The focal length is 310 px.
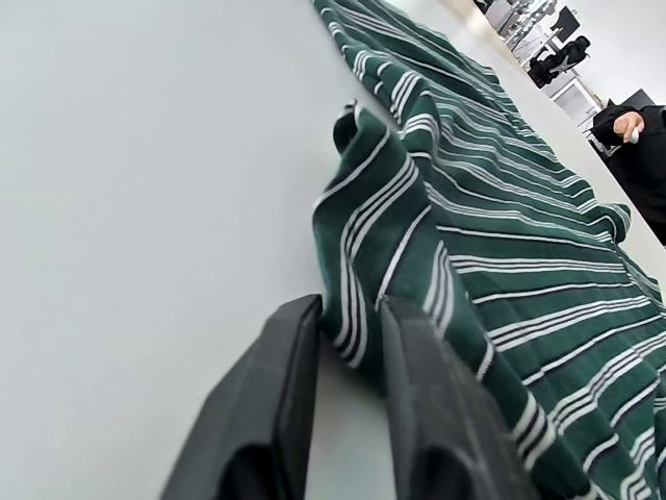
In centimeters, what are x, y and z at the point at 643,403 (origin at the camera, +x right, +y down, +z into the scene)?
(16.4, 7.2, 16.7)

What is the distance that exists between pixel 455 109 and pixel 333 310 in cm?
23.1

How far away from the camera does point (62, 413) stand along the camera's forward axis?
0.255ft

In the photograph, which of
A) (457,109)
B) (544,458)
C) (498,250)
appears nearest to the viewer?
(544,458)

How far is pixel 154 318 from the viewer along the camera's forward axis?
9.2 cm

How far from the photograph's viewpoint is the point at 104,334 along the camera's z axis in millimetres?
86

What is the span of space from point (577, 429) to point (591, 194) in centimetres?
28.8

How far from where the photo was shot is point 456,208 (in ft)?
0.588

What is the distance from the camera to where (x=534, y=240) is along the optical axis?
0.203 meters

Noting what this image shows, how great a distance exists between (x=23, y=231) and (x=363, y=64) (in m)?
0.205

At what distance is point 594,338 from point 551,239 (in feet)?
0.232

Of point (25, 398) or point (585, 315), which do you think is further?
point (585, 315)

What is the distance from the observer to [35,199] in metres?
0.086

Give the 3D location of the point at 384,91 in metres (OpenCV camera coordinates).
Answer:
(0.029, -0.116, 0.205)

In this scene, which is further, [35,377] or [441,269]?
[441,269]

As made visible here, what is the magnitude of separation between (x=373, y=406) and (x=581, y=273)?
18.8 centimetres

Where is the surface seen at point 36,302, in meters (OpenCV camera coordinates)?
(-0.078, 0.008, 0.080)

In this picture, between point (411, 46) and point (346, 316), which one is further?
point (411, 46)

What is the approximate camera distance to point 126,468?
3.19 inches

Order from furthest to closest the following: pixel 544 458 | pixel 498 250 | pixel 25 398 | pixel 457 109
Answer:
pixel 457 109 > pixel 498 250 > pixel 544 458 > pixel 25 398

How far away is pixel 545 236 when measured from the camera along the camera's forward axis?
213mm

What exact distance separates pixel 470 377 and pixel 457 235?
115 millimetres

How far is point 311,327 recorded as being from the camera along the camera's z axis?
79mm
